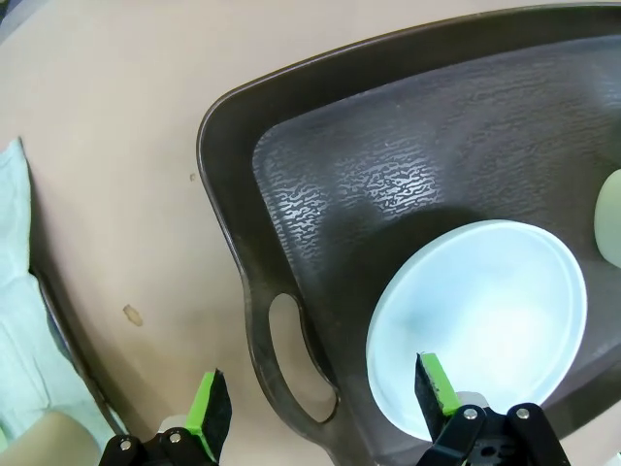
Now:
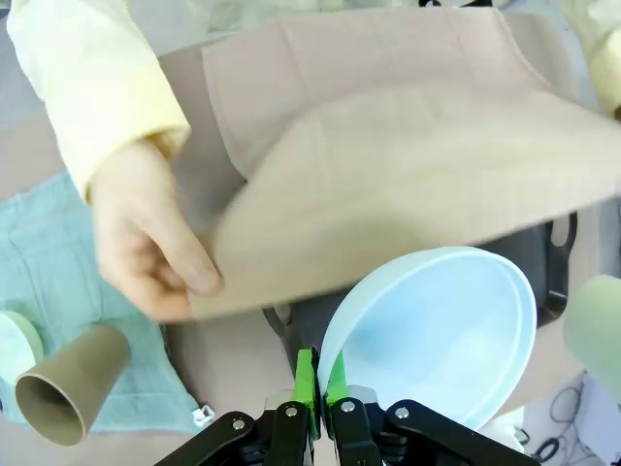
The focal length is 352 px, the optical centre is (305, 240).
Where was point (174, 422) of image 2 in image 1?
out of view
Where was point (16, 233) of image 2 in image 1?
out of view
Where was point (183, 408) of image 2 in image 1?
out of view
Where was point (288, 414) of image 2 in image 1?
on the gripper
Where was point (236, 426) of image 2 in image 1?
on the gripper
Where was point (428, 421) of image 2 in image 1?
on the gripper
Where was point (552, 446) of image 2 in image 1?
out of view
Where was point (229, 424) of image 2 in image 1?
on the gripper
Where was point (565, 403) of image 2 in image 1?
out of view
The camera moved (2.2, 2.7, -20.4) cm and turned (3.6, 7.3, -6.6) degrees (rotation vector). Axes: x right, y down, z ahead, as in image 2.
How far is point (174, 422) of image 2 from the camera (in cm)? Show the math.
In image 1: out of view, so can't triangulate
Depth by eye ≈ 41.1 cm
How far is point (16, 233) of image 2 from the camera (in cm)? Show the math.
In image 1: out of view, so can't triangulate
Depth by eye ≈ 32.0 cm
